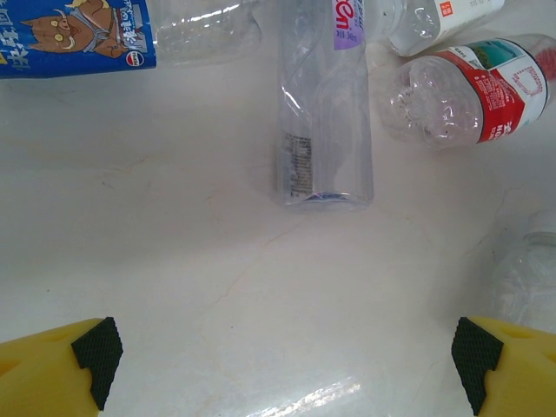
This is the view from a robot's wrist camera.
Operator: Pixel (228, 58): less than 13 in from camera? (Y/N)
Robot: Y
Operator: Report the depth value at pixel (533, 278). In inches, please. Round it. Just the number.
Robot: 12
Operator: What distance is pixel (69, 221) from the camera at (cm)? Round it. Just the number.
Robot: 17
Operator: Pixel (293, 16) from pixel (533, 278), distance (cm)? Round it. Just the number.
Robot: 30
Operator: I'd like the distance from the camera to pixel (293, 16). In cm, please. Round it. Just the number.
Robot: 22
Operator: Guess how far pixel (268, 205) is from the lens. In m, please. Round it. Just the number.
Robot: 0.22
